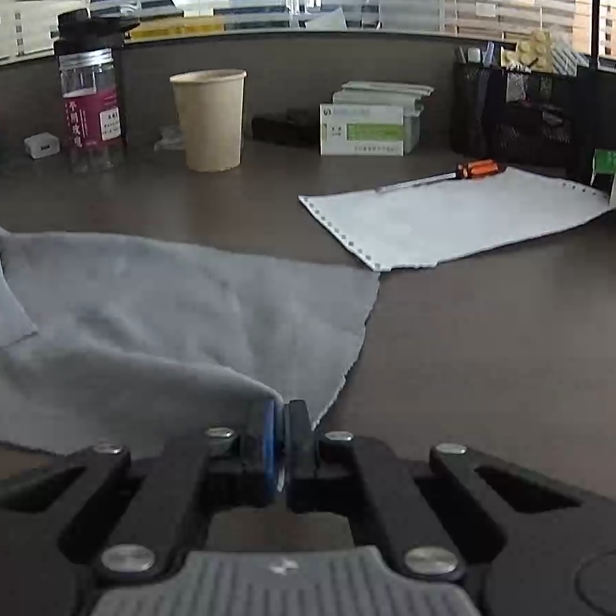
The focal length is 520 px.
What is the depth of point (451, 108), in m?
0.58
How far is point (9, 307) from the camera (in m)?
0.27
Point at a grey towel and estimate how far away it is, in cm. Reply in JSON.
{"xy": [57, 342], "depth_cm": 24.1}
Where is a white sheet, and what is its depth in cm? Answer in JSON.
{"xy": [423, 226], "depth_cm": 35.4}
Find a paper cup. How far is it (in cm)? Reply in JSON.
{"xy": [207, 98], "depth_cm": 45.8}
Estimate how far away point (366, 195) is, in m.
0.42
